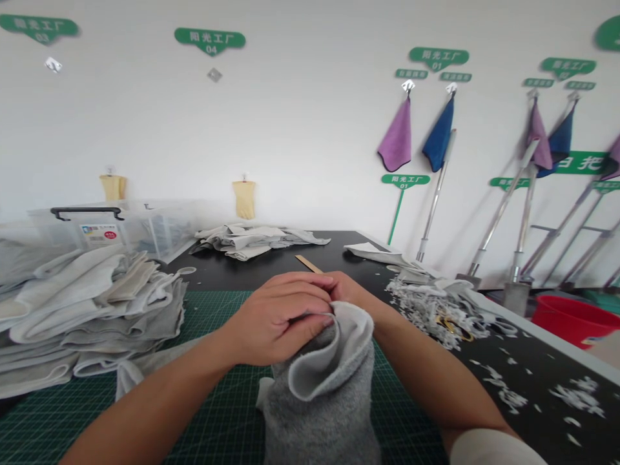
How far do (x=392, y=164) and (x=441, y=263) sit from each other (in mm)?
1095

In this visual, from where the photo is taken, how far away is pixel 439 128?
1208mm

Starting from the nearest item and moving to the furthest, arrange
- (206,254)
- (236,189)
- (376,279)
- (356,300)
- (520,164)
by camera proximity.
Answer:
(356,300), (376,279), (206,254), (236,189), (520,164)

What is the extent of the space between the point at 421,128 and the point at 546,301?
1805 mm

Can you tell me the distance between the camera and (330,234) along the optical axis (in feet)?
4.221

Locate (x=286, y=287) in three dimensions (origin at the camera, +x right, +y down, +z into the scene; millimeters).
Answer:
(-24, 72, 194)

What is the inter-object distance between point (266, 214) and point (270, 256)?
0.394m

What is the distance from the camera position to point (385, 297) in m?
0.605

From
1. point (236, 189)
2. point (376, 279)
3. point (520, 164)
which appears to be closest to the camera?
point (376, 279)

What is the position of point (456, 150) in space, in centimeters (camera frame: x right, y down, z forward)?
(87.4, -65.5, 131.0)

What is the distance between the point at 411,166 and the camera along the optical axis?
4.224ft

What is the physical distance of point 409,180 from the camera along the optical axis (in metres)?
1.372

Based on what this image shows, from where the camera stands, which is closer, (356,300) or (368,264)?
(356,300)

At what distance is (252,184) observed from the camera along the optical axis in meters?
1.195

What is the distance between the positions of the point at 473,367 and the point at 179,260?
95.3 centimetres

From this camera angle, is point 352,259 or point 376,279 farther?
point 352,259

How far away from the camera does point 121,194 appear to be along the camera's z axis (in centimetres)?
109.6

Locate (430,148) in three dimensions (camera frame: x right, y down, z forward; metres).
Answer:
(0.691, -0.648, 1.248)

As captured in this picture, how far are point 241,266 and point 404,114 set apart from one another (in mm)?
1360

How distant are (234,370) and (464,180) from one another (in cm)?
179.0

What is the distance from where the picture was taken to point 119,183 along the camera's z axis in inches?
42.51

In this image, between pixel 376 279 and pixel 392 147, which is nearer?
pixel 376 279

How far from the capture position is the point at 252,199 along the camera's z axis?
3.991 feet
